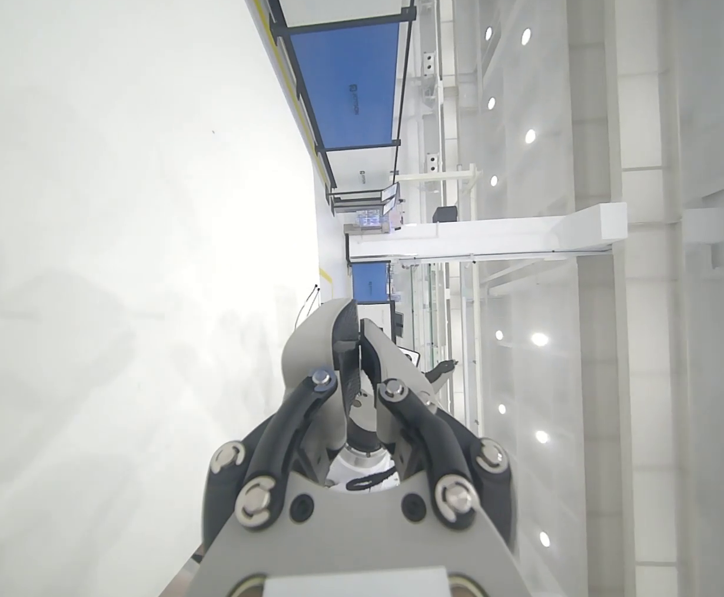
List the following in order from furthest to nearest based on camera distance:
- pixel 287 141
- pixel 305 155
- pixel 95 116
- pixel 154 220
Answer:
pixel 305 155
pixel 287 141
pixel 154 220
pixel 95 116

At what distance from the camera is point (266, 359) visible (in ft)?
1.13

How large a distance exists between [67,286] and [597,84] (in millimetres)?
4097

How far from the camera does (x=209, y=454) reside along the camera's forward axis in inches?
8.38

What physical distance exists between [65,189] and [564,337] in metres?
3.77

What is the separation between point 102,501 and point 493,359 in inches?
183.98

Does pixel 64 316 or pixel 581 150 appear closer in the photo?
pixel 64 316

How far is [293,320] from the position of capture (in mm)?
467

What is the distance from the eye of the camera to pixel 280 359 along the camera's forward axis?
391mm

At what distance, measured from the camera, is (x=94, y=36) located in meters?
0.14

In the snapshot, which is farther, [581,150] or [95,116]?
[581,150]

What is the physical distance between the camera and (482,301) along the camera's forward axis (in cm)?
454.6

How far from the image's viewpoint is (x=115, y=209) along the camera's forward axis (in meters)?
0.15

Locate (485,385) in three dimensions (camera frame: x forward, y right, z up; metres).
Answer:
(4.300, 2.011, -1.415)

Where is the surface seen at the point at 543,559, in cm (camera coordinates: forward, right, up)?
(292.2, 221.1, -314.9)

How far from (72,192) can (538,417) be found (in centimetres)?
417.9

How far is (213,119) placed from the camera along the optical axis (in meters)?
0.26
